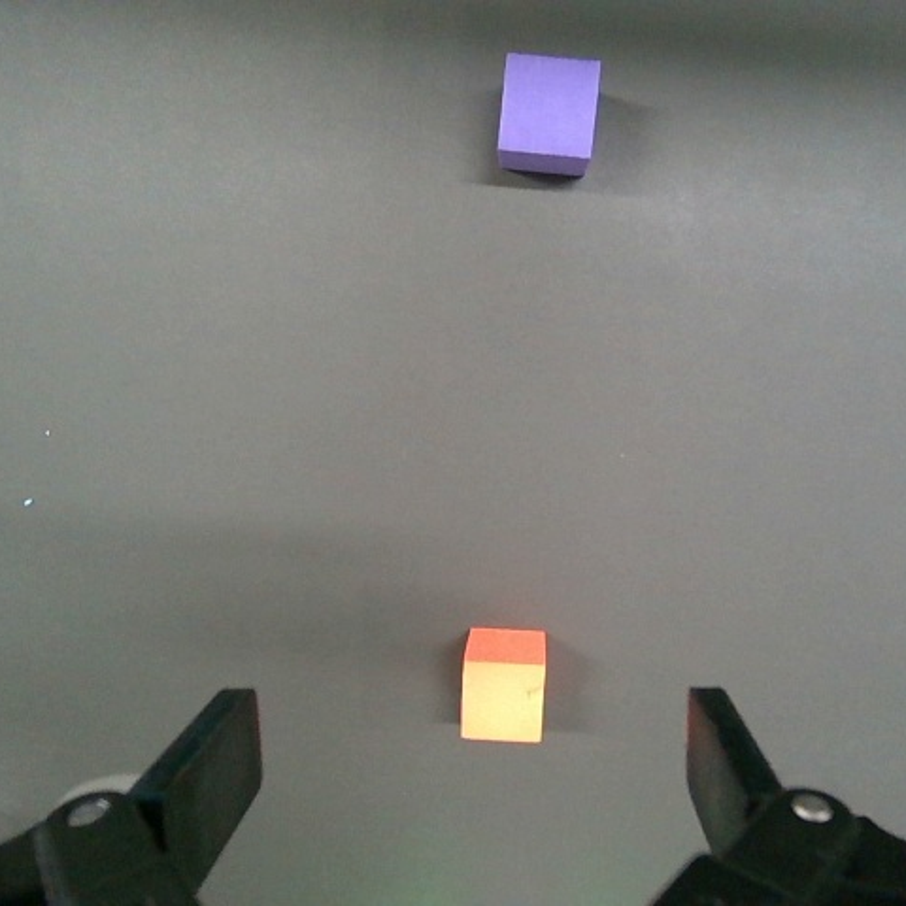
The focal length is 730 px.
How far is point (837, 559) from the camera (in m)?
0.569
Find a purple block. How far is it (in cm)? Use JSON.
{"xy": [550, 93], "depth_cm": 46.4}
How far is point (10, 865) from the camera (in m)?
0.102
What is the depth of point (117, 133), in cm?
53.4
